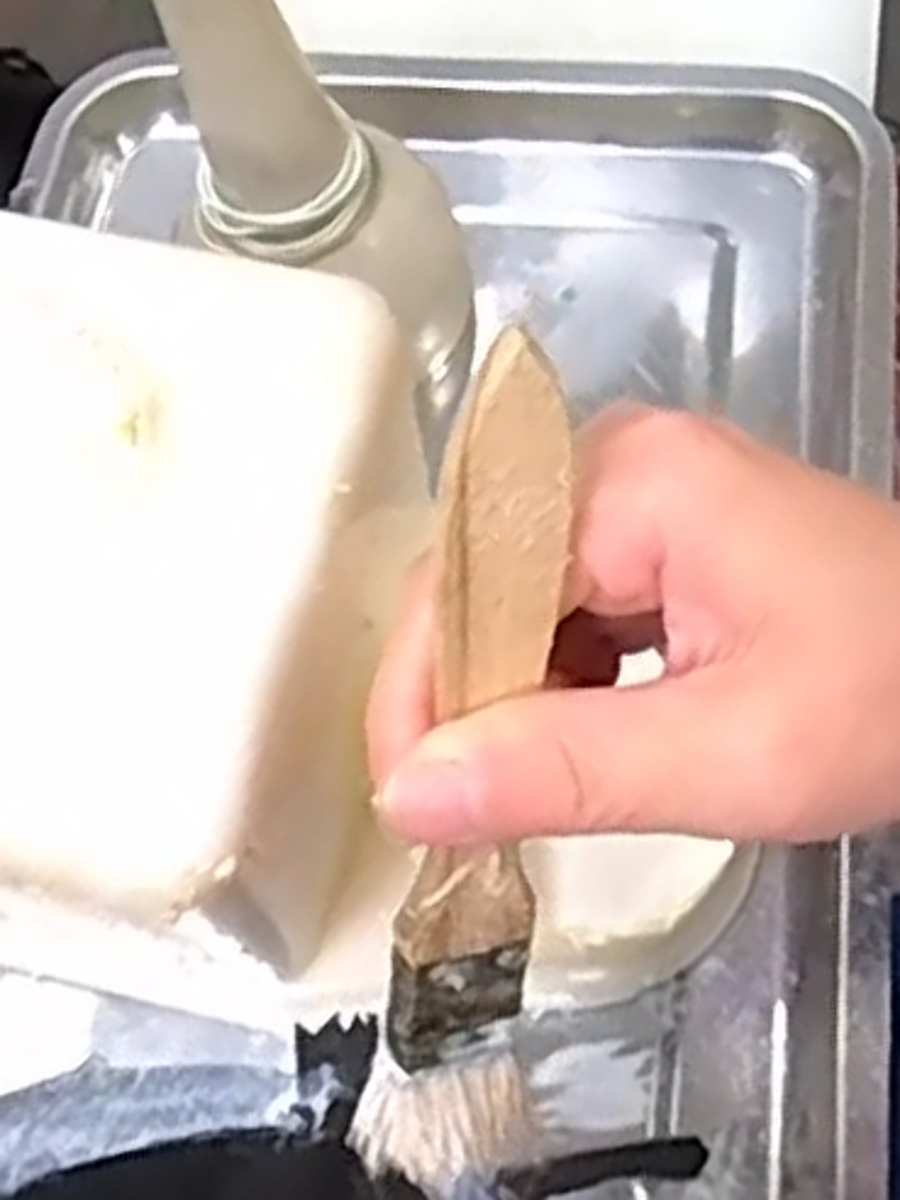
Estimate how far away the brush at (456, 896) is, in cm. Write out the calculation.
Edges: (543, 351), (423, 1192)
Real size across the line of sight: about 12.4 cm
Size in pixels = sqrt((543 - 423)^2 + (1192 - 351)^2) = 850 px
Focal length: about 1500 px
Distance from the camera = focal length * real size / size in pixels = 1500 * 12.4 / 850 = 21.9 cm
